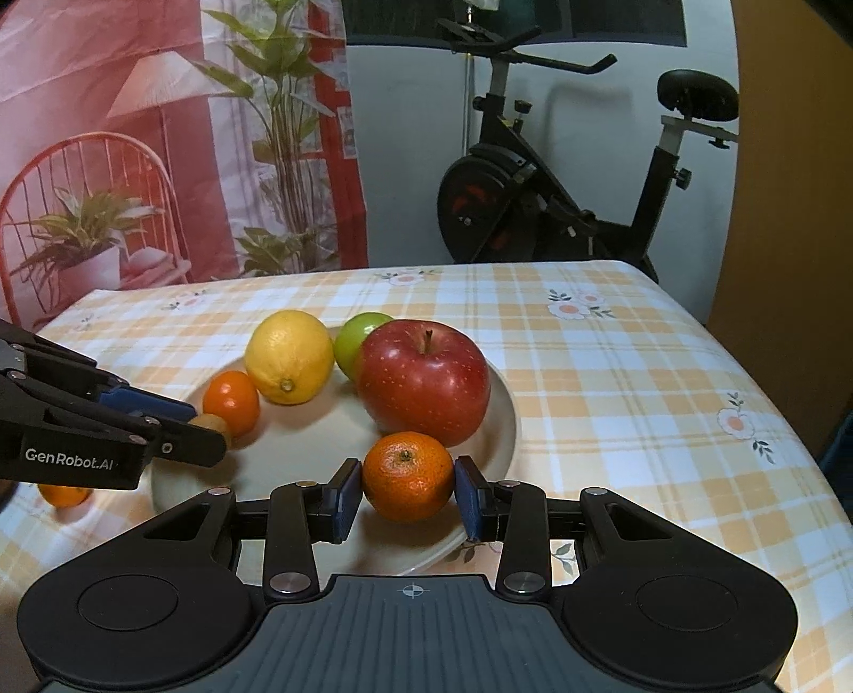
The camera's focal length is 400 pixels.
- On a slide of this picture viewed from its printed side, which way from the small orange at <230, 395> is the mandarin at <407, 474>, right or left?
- right
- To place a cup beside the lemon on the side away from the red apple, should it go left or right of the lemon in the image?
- left
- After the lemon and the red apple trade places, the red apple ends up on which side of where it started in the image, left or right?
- left
